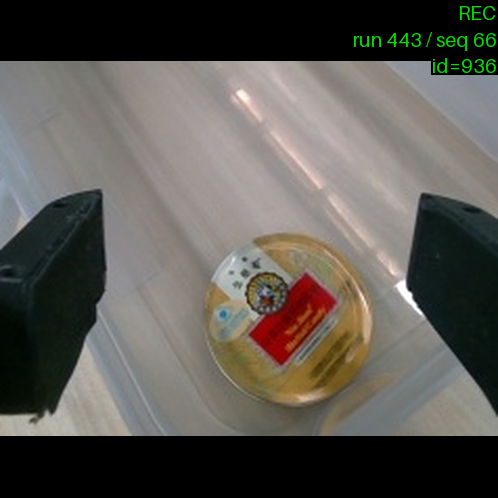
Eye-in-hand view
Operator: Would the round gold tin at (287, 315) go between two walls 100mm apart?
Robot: Yep
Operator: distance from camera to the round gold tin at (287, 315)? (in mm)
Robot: 187
